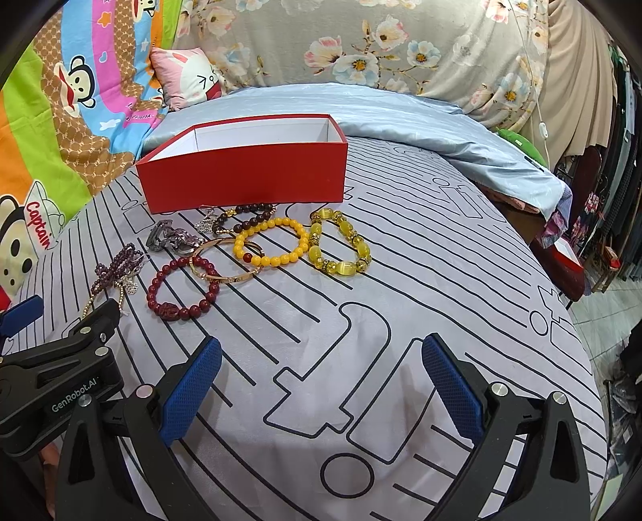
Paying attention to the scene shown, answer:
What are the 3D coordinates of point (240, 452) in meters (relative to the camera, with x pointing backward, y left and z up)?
(-0.094, 0.041, -0.091)

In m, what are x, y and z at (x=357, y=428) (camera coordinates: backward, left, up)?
(-0.107, -0.018, -0.081)

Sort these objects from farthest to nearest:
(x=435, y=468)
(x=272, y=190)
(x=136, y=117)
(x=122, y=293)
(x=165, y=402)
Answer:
1. (x=136, y=117)
2. (x=272, y=190)
3. (x=122, y=293)
4. (x=435, y=468)
5. (x=165, y=402)

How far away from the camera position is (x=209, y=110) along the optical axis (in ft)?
1.970

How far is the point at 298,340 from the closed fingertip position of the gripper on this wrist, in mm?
23

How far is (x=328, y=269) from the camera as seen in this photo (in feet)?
0.603

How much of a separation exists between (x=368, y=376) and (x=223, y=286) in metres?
0.118

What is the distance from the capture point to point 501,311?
0.159 meters

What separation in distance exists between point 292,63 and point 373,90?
0.415m

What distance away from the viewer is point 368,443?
0.101 meters

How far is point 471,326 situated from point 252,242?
0.184 m

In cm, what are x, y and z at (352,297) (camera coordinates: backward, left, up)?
(-17.0, -2.1, -1.9)

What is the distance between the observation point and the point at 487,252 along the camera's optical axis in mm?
208

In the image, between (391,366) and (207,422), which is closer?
(207,422)

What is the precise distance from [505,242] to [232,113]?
0.649 metres

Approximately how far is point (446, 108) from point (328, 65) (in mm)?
613

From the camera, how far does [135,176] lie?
0.333 m

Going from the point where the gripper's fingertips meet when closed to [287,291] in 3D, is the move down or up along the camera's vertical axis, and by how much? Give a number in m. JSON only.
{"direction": "up", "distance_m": 0.021}

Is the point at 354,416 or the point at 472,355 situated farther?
the point at 472,355

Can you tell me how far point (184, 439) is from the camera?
93 millimetres

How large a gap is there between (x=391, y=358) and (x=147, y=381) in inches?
5.91

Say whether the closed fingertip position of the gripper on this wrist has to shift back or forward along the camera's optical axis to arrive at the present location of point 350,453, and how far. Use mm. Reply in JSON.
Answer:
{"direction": "back", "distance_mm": 31}

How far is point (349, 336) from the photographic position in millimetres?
148

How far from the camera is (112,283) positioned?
164mm

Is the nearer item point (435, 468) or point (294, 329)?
point (435, 468)

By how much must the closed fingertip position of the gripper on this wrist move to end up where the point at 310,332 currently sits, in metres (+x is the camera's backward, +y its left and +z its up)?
(-0.020, 0.008, -0.002)

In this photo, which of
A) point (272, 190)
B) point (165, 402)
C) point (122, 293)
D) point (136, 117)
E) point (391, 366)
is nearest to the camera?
point (165, 402)
